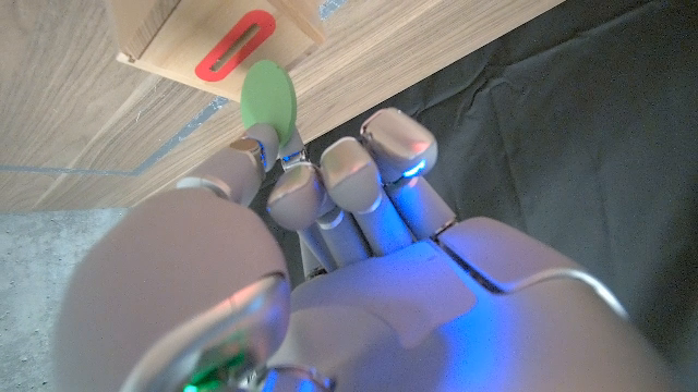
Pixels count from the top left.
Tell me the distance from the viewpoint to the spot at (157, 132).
37.3 cm

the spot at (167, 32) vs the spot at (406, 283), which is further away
the spot at (167, 32)

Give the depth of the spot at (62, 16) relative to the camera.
19.3 cm

